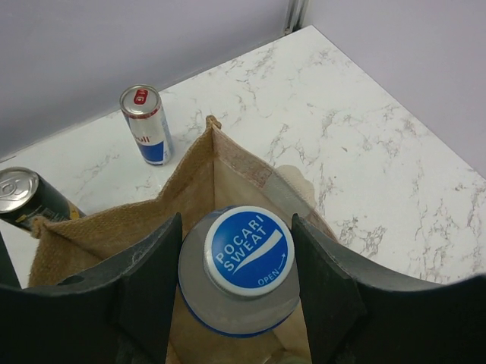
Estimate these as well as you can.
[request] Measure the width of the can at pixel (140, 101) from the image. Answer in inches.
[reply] 1.9 inches.
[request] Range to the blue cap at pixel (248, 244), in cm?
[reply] 10.1 centimeters.
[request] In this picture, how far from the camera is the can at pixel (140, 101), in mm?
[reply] 379 millimeters.
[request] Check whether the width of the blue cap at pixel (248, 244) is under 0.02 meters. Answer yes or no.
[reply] No.
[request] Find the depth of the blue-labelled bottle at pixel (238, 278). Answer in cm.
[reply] 9.6 centimeters.
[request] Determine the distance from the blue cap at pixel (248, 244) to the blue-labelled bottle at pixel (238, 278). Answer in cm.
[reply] 1.2 centimeters.
